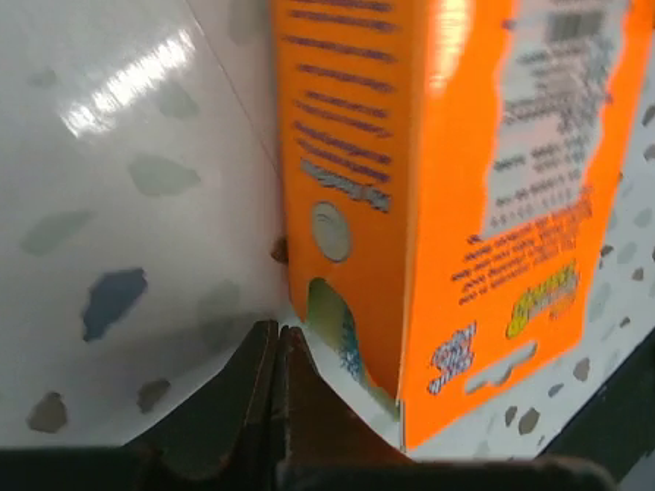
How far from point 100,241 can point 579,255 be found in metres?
0.110

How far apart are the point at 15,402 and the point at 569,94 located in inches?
5.16

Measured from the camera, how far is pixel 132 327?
132 mm

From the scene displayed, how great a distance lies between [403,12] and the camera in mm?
85

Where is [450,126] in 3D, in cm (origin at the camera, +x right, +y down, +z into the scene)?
(2.0, -2.0, 9.5)

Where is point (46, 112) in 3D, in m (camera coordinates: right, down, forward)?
(-0.052, -0.025, 0.103)

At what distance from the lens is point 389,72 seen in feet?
0.302

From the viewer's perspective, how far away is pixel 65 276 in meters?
0.117

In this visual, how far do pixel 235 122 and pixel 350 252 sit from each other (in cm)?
3.9

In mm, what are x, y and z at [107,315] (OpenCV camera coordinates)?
(-49, 16, 126)

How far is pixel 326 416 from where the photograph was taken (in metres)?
0.086

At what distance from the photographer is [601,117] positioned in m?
0.121

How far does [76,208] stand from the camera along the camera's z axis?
11.3 centimetres

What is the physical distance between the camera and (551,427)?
0.297 meters

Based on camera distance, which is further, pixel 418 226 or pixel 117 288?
pixel 117 288

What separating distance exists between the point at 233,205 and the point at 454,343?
5.9 centimetres

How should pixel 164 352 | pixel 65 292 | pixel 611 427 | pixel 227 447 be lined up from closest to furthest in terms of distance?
1. pixel 227 447
2. pixel 65 292
3. pixel 164 352
4. pixel 611 427

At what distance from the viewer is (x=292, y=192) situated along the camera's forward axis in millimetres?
131

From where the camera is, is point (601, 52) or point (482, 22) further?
point (601, 52)

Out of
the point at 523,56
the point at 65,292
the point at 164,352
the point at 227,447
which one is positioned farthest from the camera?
the point at 164,352

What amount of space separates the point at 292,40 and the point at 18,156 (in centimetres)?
5.6

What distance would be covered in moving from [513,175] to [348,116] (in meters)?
0.034

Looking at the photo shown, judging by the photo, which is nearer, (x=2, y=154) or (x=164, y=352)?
(x=2, y=154)
